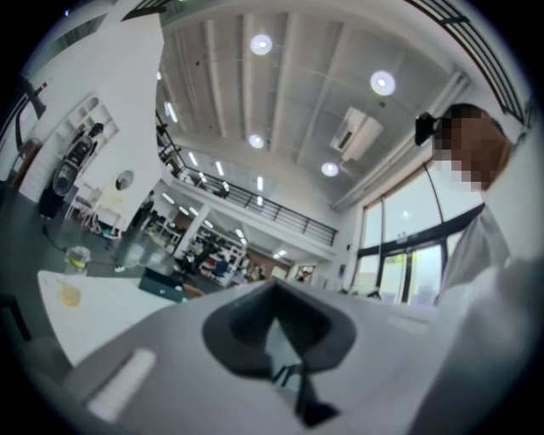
Query: What distance separates the spot at (354, 245) from the camera?
Result: The depth of the spot at (354, 245) is 3.55 m.
Query: i need the depth for the spot at (340, 157)
Result: The depth of the spot at (340, 157) is 4.48 m.
Query: Estimate how far from the lens the spot at (342, 256) is.
Result: The distance from the camera to the spot at (342, 256) is 3.81 m.
Query: Is the spot at (335, 161) or is the spot at (191, 143) the farther one from the camera?
Result: Out of the spot at (335, 161) and the spot at (191, 143), the one further from the camera is the spot at (191, 143).
Query: Tell me if the spot at (251, 119) is farther away than the spot at (359, 216).
Result: Yep
